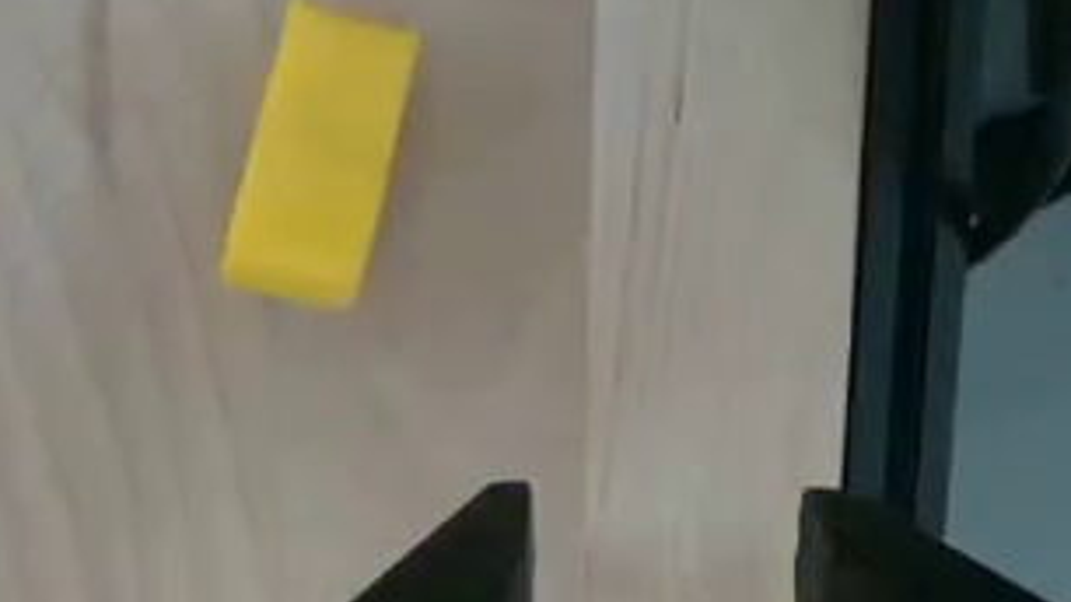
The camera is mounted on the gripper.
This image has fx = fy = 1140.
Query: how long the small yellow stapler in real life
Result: 3.7 centimetres
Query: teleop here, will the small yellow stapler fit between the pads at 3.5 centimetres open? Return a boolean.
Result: true
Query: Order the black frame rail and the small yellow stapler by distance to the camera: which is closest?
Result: the small yellow stapler
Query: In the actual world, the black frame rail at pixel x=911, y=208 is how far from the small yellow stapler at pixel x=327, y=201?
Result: 9.5 centimetres
